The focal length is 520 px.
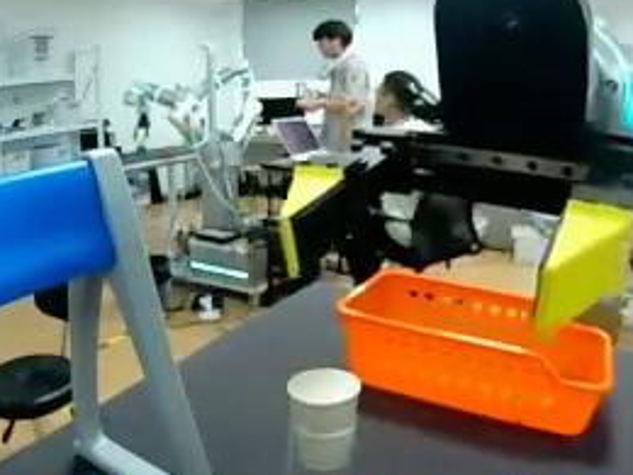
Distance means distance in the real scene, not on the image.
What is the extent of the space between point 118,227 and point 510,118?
232 mm

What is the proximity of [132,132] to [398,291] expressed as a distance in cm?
514.3

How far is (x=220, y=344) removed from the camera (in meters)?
0.638

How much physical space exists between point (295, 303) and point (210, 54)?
2.596m

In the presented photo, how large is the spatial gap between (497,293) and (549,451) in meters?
0.214

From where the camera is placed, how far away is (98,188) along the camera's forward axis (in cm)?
30.2

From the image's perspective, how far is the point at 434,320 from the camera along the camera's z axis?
63.4 cm

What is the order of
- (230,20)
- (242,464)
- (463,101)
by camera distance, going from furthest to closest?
(230,20)
(242,464)
(463,101)

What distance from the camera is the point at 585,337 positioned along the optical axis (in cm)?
53.7

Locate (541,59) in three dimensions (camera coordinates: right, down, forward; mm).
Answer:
(91, -75, 190)

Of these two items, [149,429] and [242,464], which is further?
[149,429]

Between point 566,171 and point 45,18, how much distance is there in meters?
5.222

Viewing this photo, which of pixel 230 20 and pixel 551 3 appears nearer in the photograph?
pixel 551 3

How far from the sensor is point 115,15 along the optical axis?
4805mm

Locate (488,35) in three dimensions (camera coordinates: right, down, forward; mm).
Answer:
(71, -86, 197)

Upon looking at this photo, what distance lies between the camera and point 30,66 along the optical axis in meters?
4.094

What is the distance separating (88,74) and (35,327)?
3.133 meters

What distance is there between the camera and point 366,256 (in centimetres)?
254.5

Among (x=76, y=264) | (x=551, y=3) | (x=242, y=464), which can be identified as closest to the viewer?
(x=551, y=3)

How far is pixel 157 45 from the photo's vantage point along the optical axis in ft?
17.518

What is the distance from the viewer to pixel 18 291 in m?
0.246

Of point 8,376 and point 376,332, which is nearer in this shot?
point 376,332

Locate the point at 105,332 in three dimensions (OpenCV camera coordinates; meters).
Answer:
(-1.056, 0.457, 2.411)
